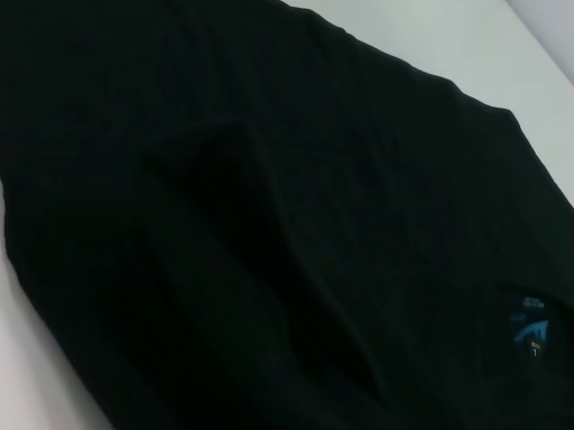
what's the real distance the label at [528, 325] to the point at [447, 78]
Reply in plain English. About 11.6 inches, straight-line.
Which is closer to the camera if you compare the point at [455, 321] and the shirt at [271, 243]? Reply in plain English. The shirt at [271, 243] is in front.
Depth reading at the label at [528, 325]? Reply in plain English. Somewhere near 15.6 inches.
